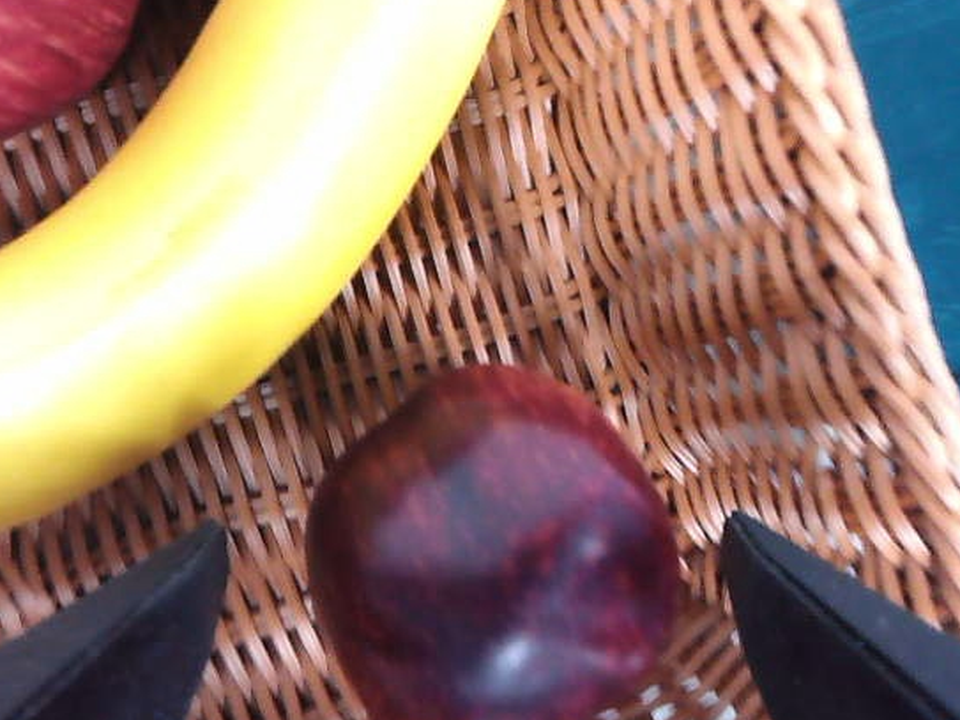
On the horizontal interval spanning the centers of the yellow banana and the red apple, which end, left or right, is the red apple at? Format: JSON
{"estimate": "left"}
To line the plum up vertically with the red apple in the picture, must the plum slide to the left? Format: JSON
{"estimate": "yes"}
After rotating the frame by 180°, which direction from the plum, left or right, would you look to find the yellow banana? Format: JSON
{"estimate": "right"}
